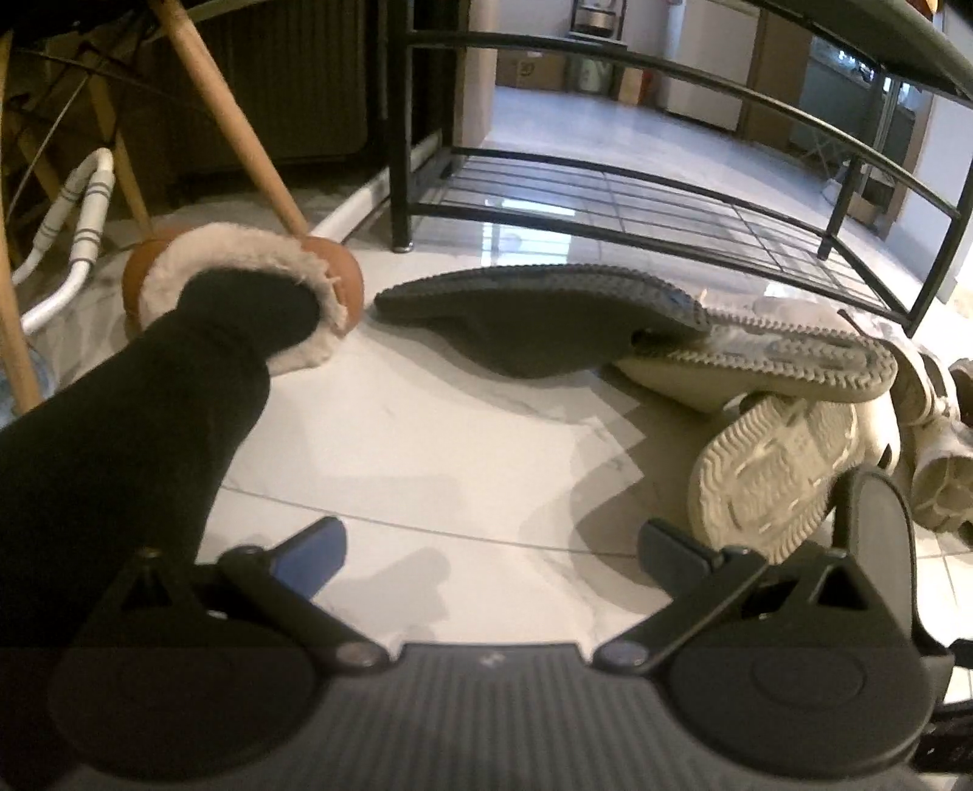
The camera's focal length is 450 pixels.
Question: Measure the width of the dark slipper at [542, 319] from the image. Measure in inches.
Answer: 3.6

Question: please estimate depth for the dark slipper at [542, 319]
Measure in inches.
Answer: 12.6

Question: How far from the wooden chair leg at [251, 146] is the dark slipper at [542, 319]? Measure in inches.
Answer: 13.8

